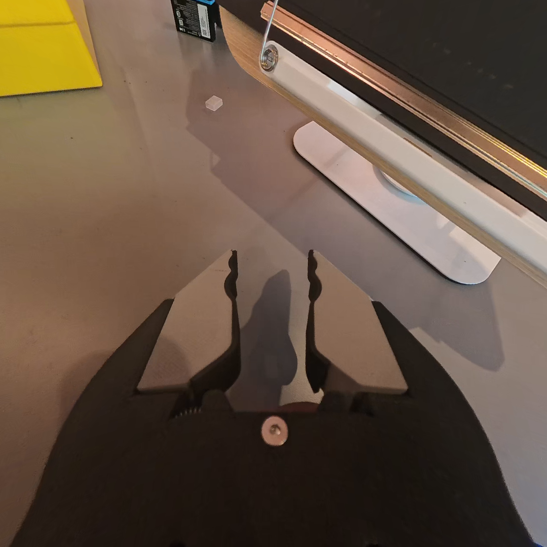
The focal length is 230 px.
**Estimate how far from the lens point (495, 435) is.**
15.1 centimetres

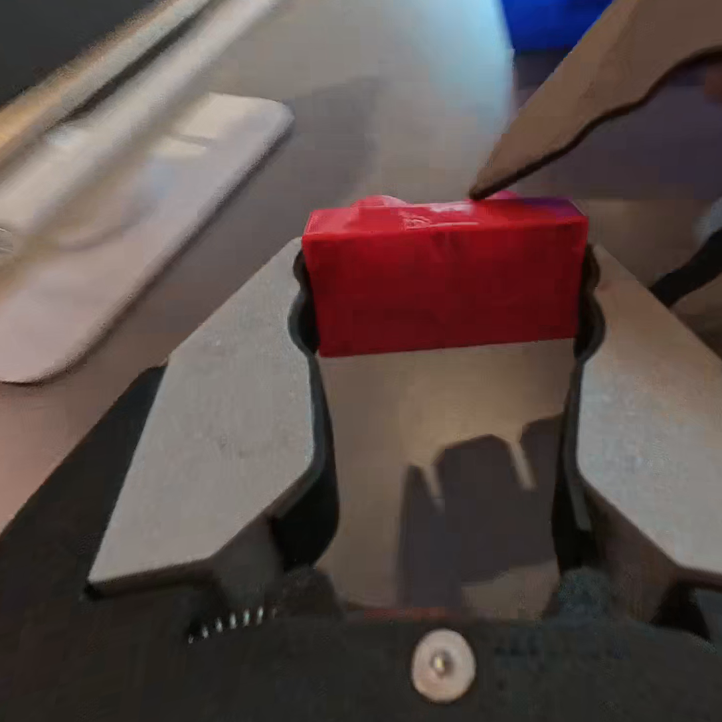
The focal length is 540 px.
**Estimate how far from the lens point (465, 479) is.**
18.8 centimetres

